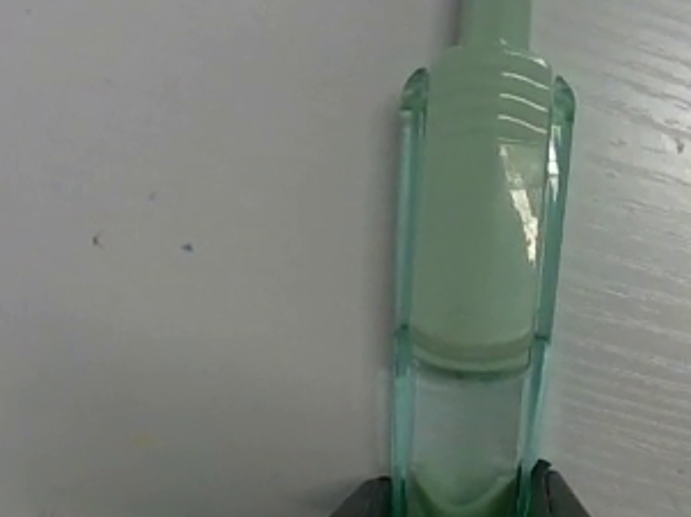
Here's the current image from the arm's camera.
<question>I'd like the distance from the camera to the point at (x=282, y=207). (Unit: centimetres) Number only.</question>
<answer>15.7</answer>
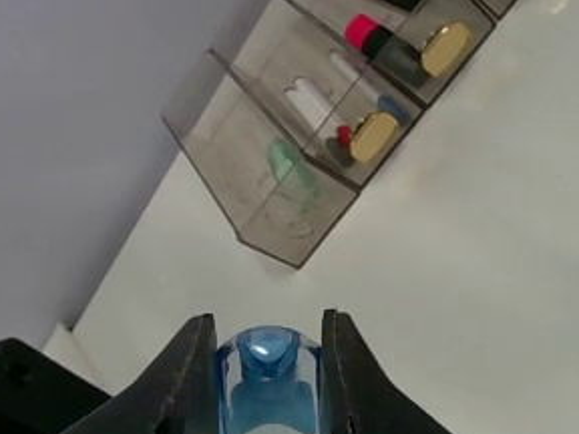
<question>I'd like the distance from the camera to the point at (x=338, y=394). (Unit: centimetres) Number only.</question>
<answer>10.0</answer>
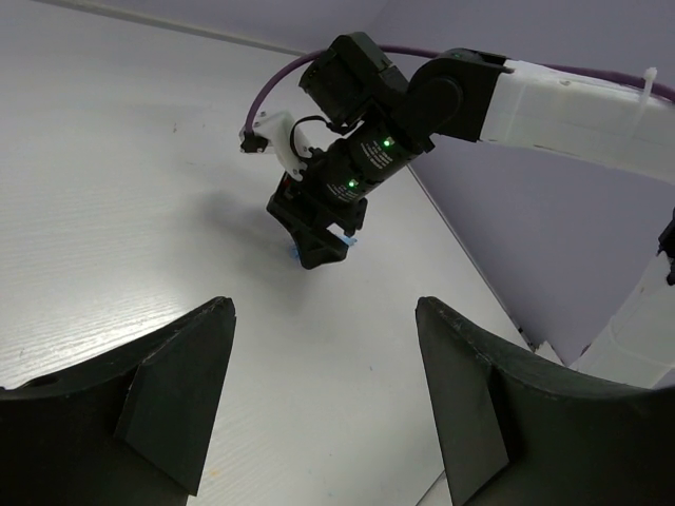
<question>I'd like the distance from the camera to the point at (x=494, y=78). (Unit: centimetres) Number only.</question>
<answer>30.9</answer>
